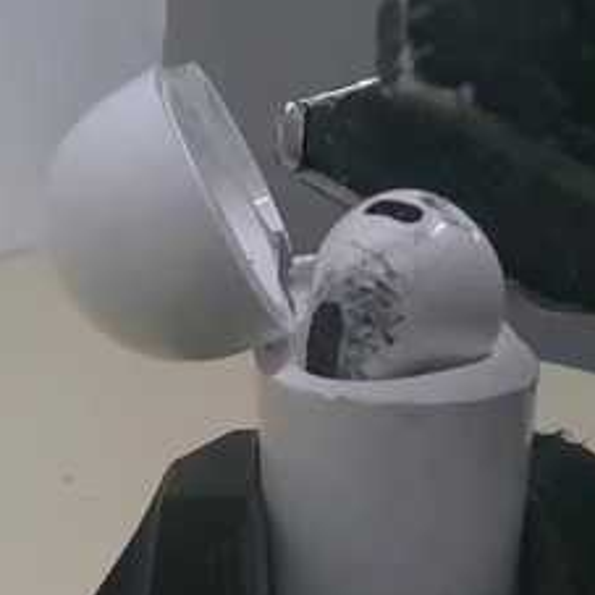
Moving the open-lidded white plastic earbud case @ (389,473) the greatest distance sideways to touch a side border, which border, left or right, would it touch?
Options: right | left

left

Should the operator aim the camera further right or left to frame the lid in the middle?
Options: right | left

left

